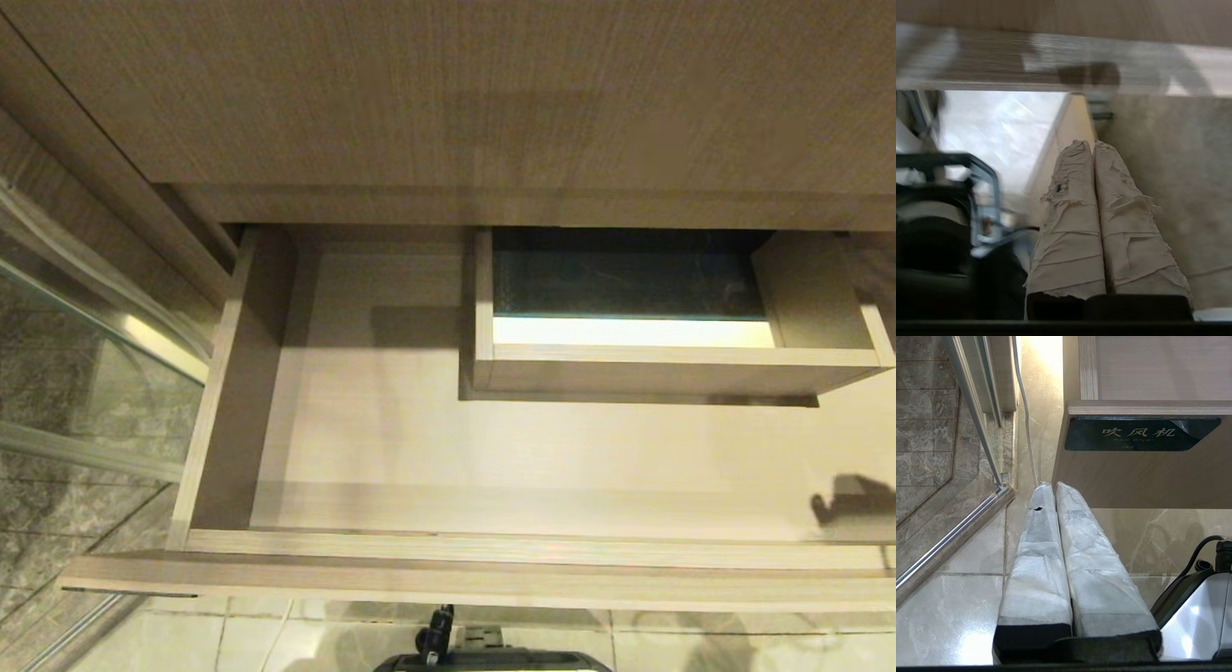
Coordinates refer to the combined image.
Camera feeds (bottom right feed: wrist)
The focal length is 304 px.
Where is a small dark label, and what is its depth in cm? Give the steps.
Pixel: (1141, 433)
Edge pixels: (1067, 434), (1208, 434)
Apparent size = 1208 - 1067 = 141 px
Real size ≈ 9.7 cm
Distance from the camera = focal length · real size / apparent size = 304 · 9.7 / 141 = 20.9 cm
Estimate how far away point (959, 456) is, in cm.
61.8
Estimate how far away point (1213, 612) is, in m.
0.343
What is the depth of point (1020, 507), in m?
0.608
